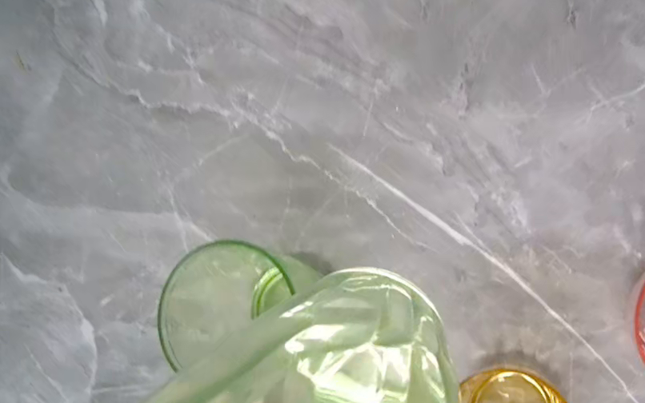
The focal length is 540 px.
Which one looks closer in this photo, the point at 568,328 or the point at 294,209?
the point at 568,328

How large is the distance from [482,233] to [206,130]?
22.4cm

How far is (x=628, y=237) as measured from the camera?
0.329 m

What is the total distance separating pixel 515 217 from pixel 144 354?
29.5 centimetres

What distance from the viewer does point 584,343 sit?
13.02 inches

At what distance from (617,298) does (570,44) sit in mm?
172

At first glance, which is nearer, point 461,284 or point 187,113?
point 461,284

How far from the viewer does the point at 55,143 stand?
50.2 cm

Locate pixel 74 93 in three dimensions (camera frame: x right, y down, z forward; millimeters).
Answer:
(-180, -75, 502)

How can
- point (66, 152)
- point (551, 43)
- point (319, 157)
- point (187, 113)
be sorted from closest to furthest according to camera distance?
point (551, 43), point (319, 157), point (187, 113), point (66, 152)

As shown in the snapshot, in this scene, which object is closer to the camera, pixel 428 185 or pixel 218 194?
pixel 428 185

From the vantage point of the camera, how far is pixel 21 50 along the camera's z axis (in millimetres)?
523

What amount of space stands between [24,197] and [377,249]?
11.26 inches

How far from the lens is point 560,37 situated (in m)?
0.364

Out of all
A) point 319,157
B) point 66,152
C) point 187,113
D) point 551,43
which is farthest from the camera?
point 66,152

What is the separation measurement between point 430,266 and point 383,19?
0.175 metres

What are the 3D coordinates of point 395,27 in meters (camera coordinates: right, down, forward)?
(0.058, -0.120, 0.410)

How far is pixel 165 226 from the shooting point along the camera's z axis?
0.459m

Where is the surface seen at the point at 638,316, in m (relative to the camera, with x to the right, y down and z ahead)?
(0.201, 0.068, 0.302)

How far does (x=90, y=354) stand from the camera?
0.468 metres

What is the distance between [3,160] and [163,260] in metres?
0.155

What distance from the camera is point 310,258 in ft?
1.352

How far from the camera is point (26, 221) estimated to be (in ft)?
1.650
